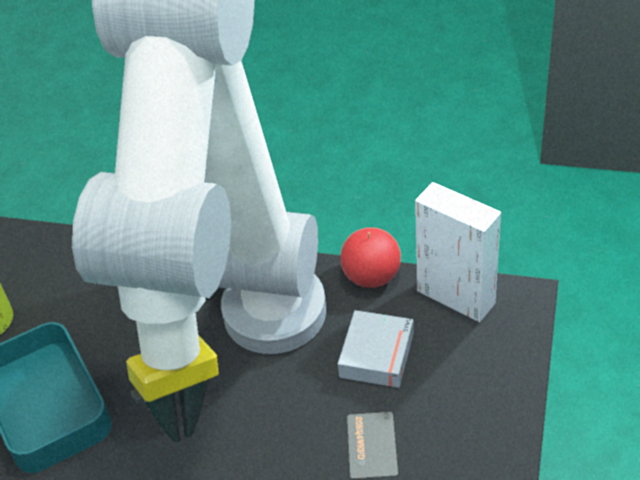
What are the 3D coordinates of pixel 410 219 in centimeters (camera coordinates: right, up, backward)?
(20.8, 4.7, -237.9)

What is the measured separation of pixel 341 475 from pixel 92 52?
204.7 cm

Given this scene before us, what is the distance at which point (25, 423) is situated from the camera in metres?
1.265

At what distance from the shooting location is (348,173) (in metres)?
2.504

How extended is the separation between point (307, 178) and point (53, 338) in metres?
1.233

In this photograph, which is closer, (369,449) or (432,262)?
(369,449)

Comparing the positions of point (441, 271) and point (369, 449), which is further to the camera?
point (441, 271)

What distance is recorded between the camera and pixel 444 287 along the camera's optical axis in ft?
4.328

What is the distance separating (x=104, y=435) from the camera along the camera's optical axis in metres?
1.242

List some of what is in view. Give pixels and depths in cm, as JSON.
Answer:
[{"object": "tray", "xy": [47, 399], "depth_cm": 128.8}]

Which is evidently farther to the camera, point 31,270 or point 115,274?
point 31,270

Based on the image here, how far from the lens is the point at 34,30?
3044 mm

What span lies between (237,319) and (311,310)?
94 mm

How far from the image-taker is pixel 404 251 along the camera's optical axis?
2311 millimetres

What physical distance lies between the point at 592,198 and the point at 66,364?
144.0 centimetres

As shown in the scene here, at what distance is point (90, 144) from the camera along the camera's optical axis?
2661mm

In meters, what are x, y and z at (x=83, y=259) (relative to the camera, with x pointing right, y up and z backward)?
(-0.205, -0.017, -0.899)

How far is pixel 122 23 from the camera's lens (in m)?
0.870
